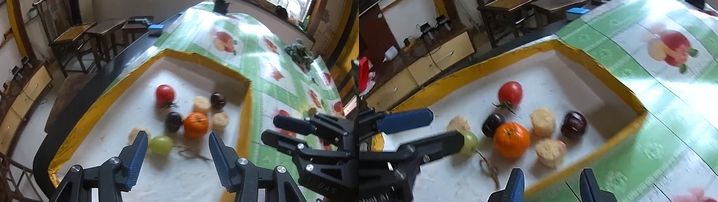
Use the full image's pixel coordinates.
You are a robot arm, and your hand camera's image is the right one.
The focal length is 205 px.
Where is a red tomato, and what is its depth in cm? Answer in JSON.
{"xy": [510, 93], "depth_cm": 23.3}
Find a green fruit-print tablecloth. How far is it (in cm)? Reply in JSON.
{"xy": [696, 120], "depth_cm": 21.3}
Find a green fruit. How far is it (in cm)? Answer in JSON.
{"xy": [469, 142], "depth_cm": 20.6}
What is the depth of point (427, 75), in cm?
146.8
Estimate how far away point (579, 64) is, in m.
0.259
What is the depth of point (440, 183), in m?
0.196
